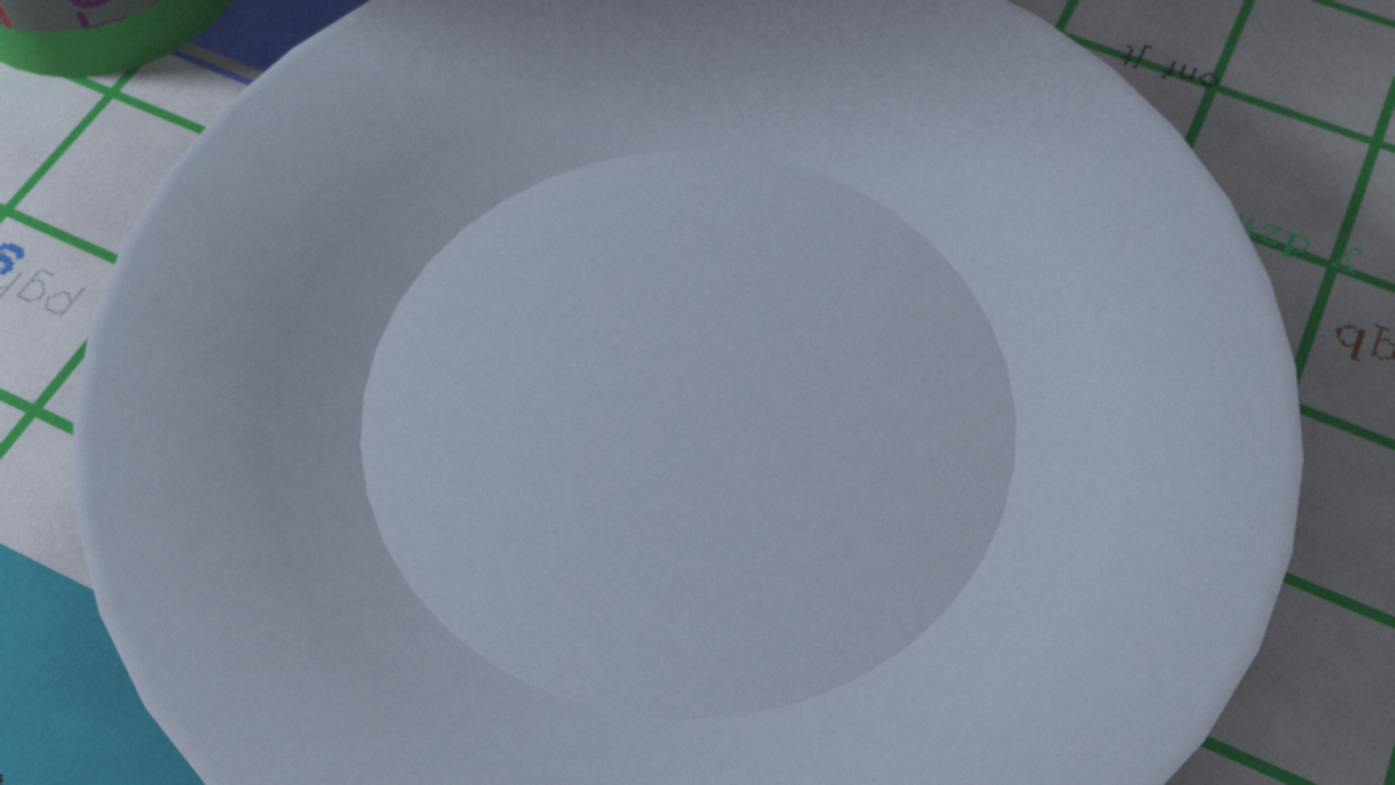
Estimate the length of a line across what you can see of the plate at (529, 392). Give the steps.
True size: about 22.6 cm
Endpoints: (79, 392), (1297, 392)
Size in pixels = 1297 - 79 = 1218 px
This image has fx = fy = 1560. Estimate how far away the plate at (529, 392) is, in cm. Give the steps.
Distance = focal length * true size / size in pixels = 1560 * 22.6 / 1218 = 28.9 cm
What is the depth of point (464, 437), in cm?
30.8
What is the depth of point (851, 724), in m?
0.275
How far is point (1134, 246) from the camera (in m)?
0.316
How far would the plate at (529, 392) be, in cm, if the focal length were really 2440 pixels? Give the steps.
Distance = focal length * true size / size in pixels = 2440 * 22.6 / 1218 = 45.3 cm
